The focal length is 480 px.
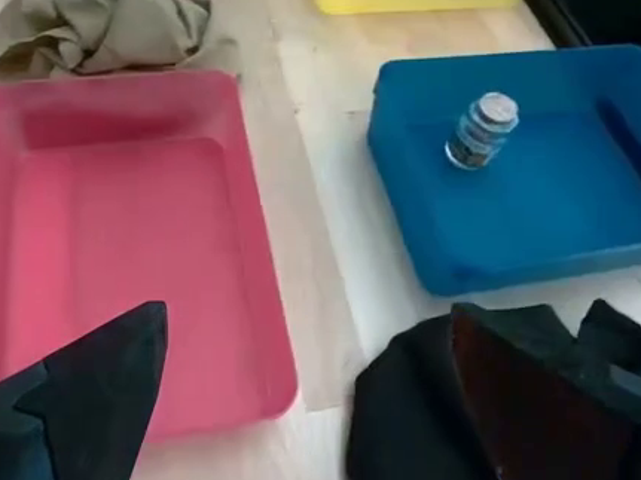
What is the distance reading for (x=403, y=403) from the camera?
302 mm

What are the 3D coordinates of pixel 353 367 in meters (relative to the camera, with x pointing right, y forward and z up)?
(0.021, 0.333, -0.087)

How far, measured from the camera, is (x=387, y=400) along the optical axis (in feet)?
0.994

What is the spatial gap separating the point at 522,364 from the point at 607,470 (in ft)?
0.063

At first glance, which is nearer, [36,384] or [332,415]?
[36,384]

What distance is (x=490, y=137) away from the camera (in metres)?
0.401

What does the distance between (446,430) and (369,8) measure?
1.381 feet

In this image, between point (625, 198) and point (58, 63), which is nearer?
point (58, 63)

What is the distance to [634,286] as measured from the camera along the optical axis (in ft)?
1.342

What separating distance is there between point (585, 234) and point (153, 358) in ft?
1.374

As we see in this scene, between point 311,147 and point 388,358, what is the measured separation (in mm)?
193

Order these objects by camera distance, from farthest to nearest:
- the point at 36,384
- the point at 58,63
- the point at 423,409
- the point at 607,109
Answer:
the point at 607,109
the point at 58,63
the point at 423,409
the point at 36,384

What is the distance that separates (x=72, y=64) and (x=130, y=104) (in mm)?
53

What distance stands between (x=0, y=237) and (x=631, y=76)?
541 mm

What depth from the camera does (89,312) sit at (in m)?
0.313

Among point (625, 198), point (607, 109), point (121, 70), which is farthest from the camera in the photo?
point (607, 109)

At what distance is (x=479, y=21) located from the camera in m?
0.546

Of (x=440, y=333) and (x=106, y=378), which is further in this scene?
(x=440, y=333)

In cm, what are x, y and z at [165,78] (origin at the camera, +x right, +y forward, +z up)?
(-11.6, 34.5, 12.1)

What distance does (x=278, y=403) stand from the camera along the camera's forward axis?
262mm

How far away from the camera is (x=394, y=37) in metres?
0.509

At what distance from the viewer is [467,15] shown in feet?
1.797

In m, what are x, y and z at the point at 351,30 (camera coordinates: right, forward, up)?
(0.031, 0.504, 0.217)
